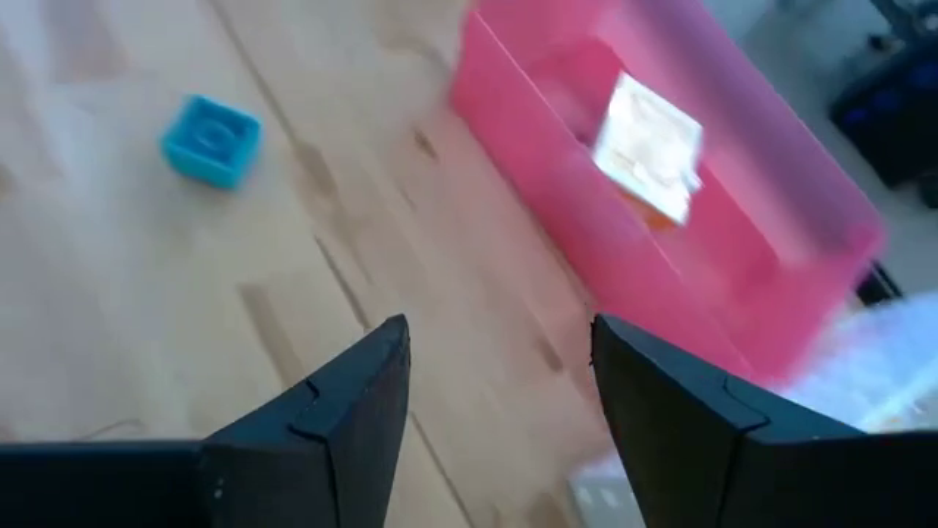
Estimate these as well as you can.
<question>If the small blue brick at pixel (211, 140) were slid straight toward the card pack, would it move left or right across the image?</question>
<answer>right</answer>
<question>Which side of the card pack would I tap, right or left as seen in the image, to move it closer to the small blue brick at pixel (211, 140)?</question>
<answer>right</answer>
